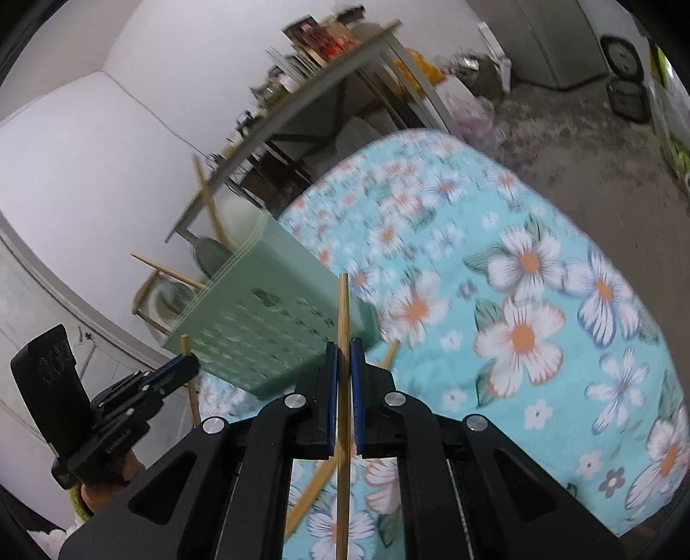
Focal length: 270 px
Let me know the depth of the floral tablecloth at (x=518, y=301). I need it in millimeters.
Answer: approximately 158 millimeters
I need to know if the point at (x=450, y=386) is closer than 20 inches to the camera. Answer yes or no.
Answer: yes
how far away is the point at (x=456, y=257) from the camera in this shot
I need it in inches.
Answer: approximately 8.6 inches
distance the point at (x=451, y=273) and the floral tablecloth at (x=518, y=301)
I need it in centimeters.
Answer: approximately 6.7 centimeters
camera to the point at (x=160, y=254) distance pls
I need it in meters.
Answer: approximately 1.393 meters
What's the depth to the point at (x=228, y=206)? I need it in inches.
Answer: approximately 7.8 inches
